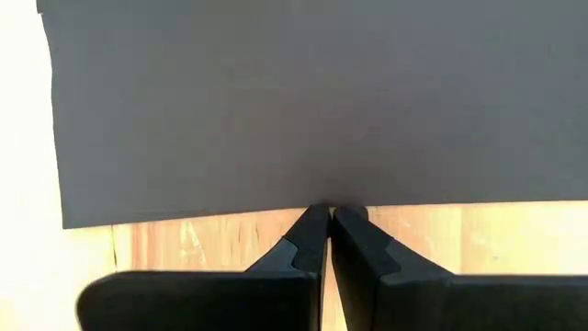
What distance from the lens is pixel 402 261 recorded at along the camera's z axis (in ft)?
0.213

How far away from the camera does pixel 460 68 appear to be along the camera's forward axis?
95mm

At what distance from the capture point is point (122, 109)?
0.354 ft

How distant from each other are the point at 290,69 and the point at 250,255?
0.216ft

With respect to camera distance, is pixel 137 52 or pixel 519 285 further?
pixel 137 52

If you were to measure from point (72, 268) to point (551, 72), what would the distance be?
18.1 cm

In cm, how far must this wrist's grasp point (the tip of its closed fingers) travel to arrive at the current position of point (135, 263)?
7.2

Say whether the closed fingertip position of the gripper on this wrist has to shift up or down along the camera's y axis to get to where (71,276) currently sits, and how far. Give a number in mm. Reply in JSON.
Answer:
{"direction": "down", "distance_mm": 23}

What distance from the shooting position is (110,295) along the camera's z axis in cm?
3.4

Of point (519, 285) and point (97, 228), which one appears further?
point (97, 228)

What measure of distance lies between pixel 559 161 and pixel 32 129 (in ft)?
0.609

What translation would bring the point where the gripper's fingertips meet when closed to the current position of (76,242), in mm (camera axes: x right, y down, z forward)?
(-94, 9, 3)

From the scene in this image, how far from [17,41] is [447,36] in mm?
155

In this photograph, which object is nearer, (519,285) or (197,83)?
(519,285)

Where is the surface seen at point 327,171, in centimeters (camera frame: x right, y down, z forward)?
(1.0, 0.1, 10.1)

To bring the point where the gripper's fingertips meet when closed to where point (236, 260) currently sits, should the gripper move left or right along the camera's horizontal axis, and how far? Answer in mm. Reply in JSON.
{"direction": "left", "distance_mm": 31}

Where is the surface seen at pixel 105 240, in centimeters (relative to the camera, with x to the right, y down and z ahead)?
(-7.2, 2.7, 11.1)

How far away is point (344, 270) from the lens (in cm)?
7.6

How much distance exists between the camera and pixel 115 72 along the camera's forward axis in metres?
0.108

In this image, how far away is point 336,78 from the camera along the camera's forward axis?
10.0 centimetres

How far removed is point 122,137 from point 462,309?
11.5 cm

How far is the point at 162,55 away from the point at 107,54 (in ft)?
0.071

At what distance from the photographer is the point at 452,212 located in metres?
0.097

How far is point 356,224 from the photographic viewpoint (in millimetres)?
86

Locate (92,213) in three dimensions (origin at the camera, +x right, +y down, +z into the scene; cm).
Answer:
(-7.7, 1.7, 11.1)
